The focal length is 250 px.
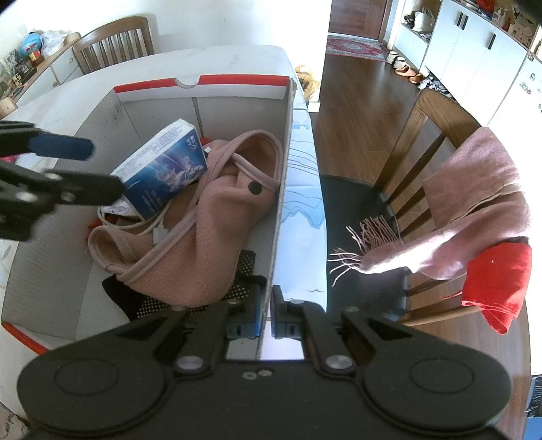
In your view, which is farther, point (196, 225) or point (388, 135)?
point (388, 135)

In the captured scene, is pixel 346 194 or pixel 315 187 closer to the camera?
pixel 315 187

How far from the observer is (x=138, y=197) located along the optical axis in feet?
0.570

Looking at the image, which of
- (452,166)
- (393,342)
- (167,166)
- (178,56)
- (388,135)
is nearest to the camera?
(393,342)

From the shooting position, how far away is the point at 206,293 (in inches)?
7.44

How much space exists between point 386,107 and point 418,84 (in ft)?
2.357

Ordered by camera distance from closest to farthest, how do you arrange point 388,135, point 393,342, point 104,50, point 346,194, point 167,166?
point 393,342, point 167,166, point 346,194, point 104,50, point 388,135

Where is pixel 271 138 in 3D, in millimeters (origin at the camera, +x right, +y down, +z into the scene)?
(4, -94, 240)

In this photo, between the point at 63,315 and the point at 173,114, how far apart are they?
26.0 cm

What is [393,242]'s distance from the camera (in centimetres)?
56.7

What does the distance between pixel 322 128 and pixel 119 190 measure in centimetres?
146.8

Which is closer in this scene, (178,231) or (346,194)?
(178,231)

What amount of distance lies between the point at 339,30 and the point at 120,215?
3.095 meters

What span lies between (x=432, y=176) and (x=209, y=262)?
1.582ft

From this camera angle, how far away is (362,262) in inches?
21.69

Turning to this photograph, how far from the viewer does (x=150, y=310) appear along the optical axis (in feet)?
0.647

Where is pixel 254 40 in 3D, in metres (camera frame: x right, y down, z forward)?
(-0.061, -0.967, 1.001)

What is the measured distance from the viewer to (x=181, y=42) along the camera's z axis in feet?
3.150

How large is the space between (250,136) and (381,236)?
47.9cm

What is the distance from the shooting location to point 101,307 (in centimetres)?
21.6

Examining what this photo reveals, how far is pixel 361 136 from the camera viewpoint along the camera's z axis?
136.5 cm

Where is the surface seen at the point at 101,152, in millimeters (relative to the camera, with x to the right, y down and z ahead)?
(-190, -91, 234)

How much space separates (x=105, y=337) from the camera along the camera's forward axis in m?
0.060
